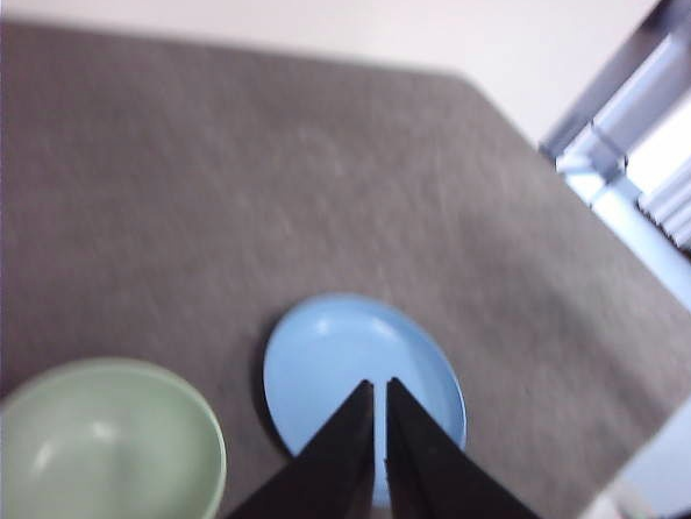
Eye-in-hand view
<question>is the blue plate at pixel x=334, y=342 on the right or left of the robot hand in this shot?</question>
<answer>Left.</answer>
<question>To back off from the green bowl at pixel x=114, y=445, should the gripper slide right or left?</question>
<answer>Right.</answer>
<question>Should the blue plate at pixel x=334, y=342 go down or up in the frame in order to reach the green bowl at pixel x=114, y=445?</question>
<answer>Down.</answer>
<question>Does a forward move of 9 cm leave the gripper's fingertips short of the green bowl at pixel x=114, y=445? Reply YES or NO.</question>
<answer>YES.</answer>
